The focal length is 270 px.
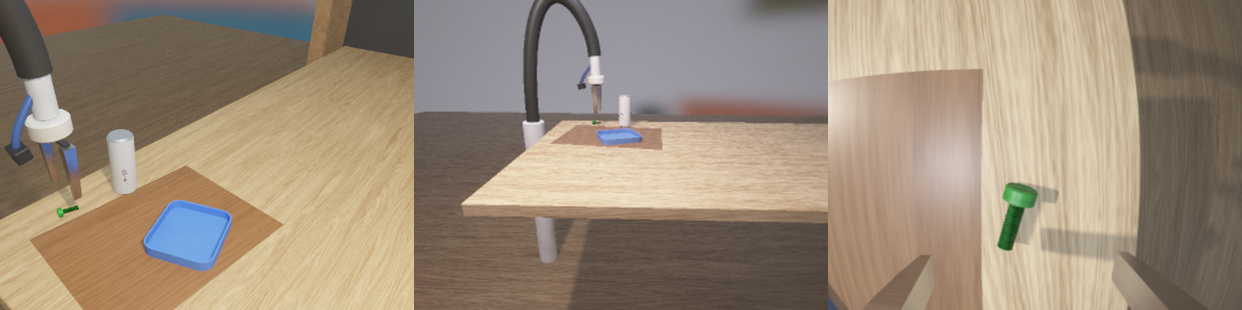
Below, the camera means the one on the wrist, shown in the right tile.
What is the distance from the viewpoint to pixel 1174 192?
96.8cm

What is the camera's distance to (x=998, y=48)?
145 mm

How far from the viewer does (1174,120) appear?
3.035 feet

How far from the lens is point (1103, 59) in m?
0.152

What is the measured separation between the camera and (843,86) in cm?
13.5

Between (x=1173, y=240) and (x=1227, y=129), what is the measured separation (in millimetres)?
542

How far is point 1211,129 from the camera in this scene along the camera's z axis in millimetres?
951

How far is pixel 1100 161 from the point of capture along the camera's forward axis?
0.161 metres

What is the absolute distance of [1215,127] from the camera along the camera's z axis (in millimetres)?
953

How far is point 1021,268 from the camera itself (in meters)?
0.165

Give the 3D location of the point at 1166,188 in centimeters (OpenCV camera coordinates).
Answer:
(52.7, 12.4, 96.1)

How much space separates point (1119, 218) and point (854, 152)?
0.180 metres

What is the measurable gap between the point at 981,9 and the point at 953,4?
0.018 metres

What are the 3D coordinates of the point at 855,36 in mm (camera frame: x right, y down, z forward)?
(-112, -81, 132)

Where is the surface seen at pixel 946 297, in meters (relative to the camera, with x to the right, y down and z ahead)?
(-0.062, 0.103, 0.163)

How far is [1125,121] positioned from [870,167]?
163 mm

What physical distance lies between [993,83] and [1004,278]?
126mm

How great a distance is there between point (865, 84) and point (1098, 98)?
0.144 m
